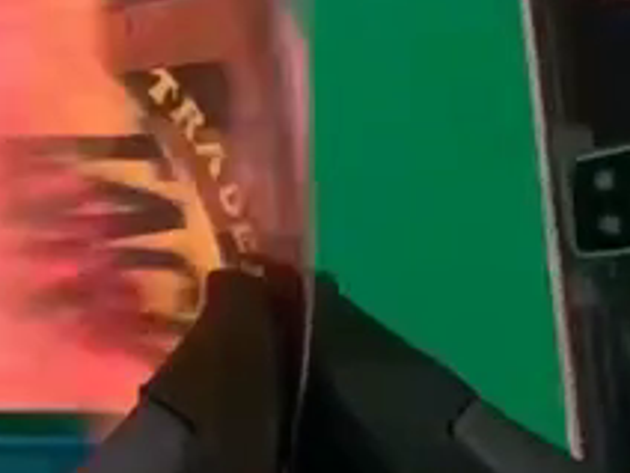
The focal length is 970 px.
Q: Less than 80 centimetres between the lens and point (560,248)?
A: yes
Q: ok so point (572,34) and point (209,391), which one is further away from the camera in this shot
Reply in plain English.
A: Seen from the camera, of point (572,34) and point (209,391) the further one is point (572,34).
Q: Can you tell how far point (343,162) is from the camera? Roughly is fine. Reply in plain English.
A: Looking through the camera, point (343,162) is about 40 centimetres away.
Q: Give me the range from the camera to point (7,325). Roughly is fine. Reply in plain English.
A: Point (7,325) is at a depth of 32 centimetres.
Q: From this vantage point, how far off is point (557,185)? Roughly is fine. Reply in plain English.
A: Seen from the camera, point (557,185) lies at a depth of 45 centimetres.
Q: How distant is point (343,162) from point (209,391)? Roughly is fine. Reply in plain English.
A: The distance from point (209,391) to point (343,162) is 33 centimetres.
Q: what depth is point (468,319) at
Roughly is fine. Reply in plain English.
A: The range from the camera to point (468,319) is 42 centimetres.
